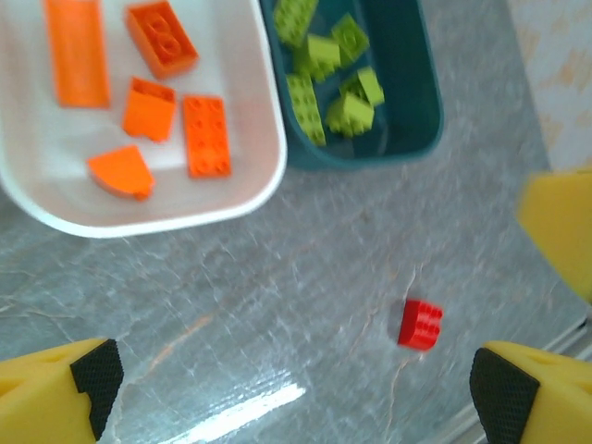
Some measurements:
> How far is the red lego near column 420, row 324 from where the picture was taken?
approx. 0.351 m
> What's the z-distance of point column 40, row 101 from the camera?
approx. 0.240 m
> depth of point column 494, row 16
approx. 0.504 m
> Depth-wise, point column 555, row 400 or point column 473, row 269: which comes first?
point column 555, row 400
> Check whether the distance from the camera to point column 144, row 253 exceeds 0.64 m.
no
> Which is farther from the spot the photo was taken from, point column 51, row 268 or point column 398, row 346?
point column 398, row 346
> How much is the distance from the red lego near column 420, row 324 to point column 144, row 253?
approx. 0.259 m
